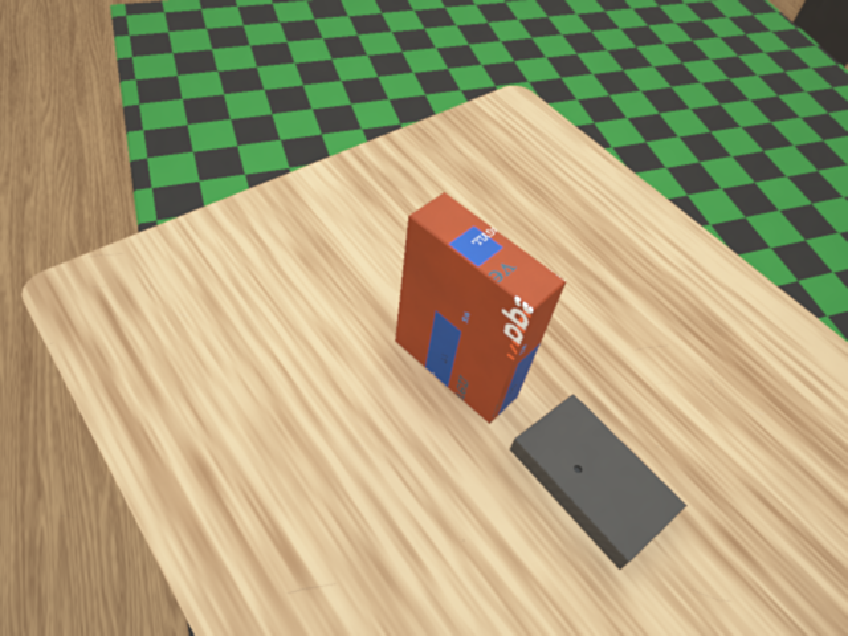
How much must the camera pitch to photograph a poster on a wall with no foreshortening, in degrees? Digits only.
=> 53
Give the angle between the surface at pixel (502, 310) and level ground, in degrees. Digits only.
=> 90
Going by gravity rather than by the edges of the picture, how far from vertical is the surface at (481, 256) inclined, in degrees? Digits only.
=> 90
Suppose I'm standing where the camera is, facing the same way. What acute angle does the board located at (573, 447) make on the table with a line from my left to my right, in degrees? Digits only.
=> 51
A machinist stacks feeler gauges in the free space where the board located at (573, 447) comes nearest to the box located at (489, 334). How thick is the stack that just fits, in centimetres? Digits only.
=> 1.8
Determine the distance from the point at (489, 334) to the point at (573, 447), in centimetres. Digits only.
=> 8.3
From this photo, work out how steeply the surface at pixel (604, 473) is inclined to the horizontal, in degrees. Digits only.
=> 0
